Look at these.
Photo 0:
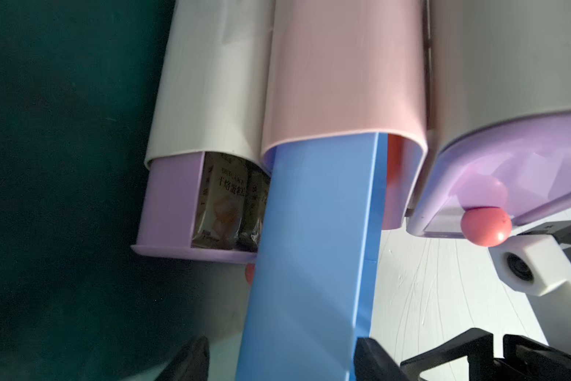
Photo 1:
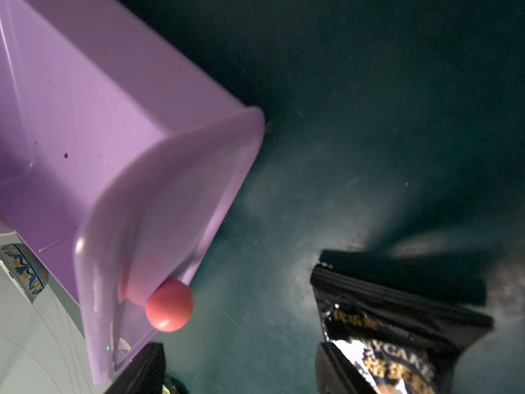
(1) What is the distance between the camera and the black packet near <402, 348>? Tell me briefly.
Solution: Estimated at 3.4 inches.
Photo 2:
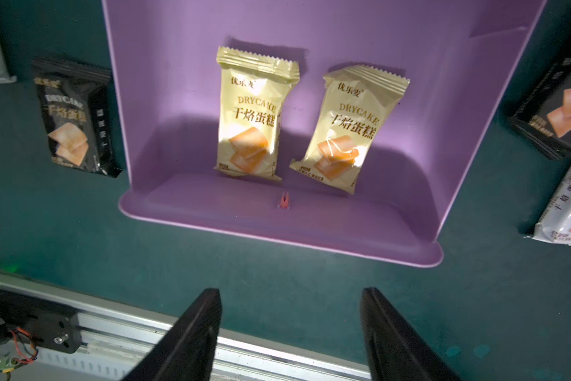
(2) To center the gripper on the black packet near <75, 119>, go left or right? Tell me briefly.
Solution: From what I can see, left.
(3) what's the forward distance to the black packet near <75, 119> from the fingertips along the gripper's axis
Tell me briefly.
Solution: The black packet near <75, 119>: 4.3 inches.
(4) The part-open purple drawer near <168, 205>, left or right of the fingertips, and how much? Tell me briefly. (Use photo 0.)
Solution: 2.1 inches left, approximately.
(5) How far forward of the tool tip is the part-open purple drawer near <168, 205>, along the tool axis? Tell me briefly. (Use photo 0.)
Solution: Roughly 1.6 inches ahead of the tips.
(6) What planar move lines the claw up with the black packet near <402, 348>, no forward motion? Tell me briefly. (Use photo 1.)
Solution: Approximately 2.3 inches right and 0.5 inches up.
